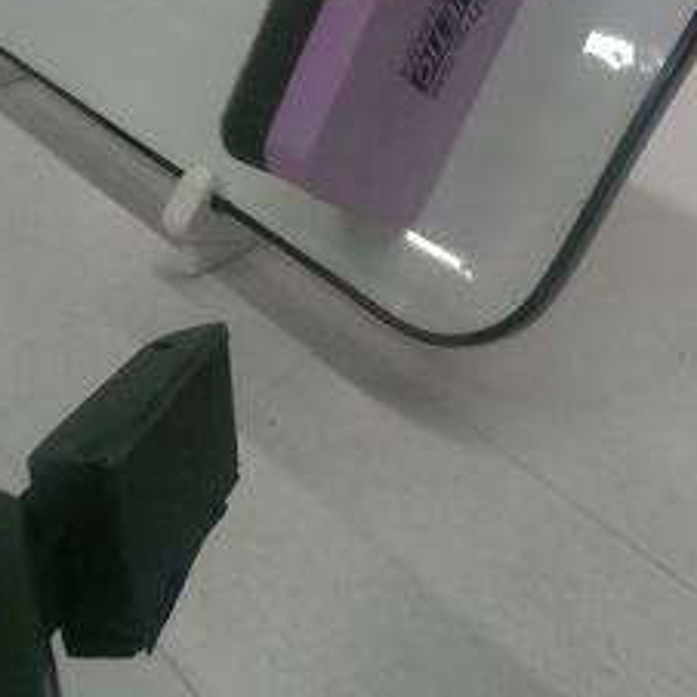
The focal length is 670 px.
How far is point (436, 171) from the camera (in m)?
0.17
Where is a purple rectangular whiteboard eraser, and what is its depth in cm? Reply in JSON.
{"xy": [346, 124], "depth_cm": 13.8}
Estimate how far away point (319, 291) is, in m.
0.22
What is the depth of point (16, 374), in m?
0.19
